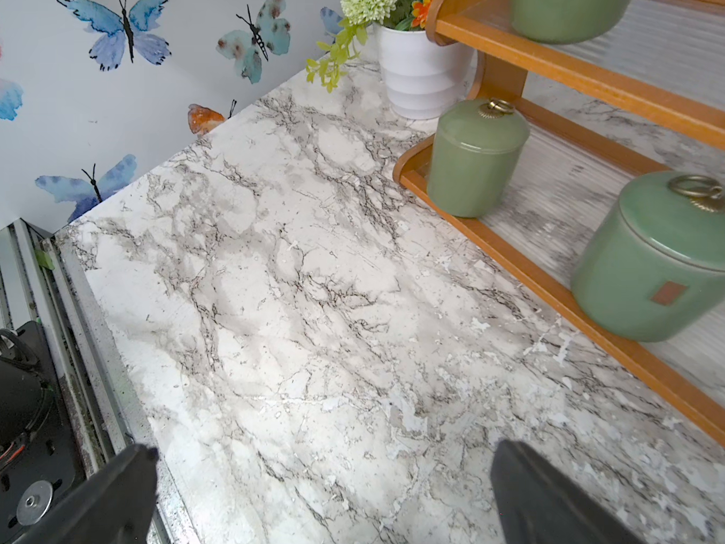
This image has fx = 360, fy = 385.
Operator: Give the depth of the surface at (413, 171) relative to the camera.
[A] 84.3 cm [B] 40.8 cm
Robot: [B] 40.8 cm
Operator: Does the surface at (486, 378) lie beyond 39 cm of the camera?
[A] Yes [B] No
Robot: [B] No
Operator: I'm trying to tell which is farther from the camera, the surface at (245, 517) or the surface at (499, 198).
[A] the surface at (245, 517) [B] the surface at (499, 198)
Robot: [B] the surface at (499, 198)
Operator: Does the surface at (709, 478) appear closer to the camera than the surface at (711, 248) in this picture?
[A] No [B] Yes
Robot: [A] No
